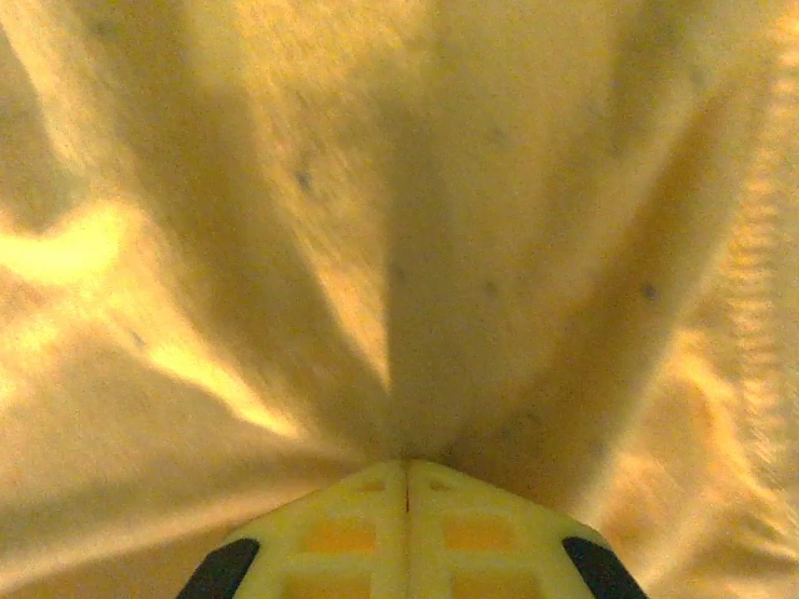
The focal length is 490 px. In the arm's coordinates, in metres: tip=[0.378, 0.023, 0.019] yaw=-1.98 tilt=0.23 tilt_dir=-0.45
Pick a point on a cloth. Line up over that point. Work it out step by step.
Cloth: at (412, 225)
Spot straight below the gripper: (408, 474)
Error right in the image ≈ 0.002 m
Error up in the image ≈ 0.049 m
Image right, in the arm's axes = (cos(yaw), sin(yaw)) = (cos(-1.98), sin(-1.98)) = (-0.398, -0.917)
Image up, in the arm's axes = (-sin(yaw), cos(yaw)) = (0.917, -0.398)
Move = error right × image right + error up × image up = 0.002 × (-0.398, -0.917) + 0.049 × (0.917, -0.398) = (0.044, -0.021) m
New position = tip + move = (0.378, 0.023) + (0.044, -0.021) = (0.422, 0.002) m
Length of the move = √(0.044² + (-0.021)²) = 0.049 m
Lined up before moving (within 0.02 m)? 0.049 ≥ 0.02, so no
